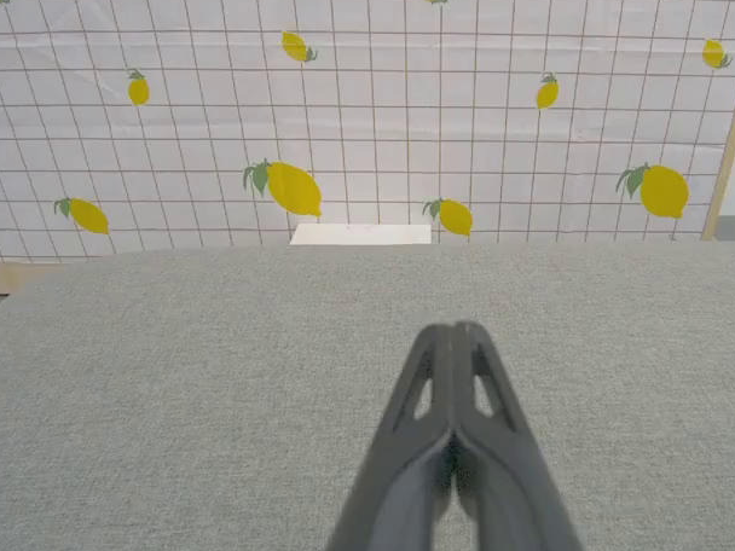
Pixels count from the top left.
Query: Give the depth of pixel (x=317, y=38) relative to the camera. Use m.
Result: 0.835
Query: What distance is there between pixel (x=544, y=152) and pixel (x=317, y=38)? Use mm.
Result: 369
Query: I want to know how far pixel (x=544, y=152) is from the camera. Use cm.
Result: 88.6
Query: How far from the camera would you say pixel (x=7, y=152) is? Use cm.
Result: 96.4
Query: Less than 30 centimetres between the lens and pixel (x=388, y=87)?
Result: no
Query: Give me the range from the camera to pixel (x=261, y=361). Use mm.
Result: 326
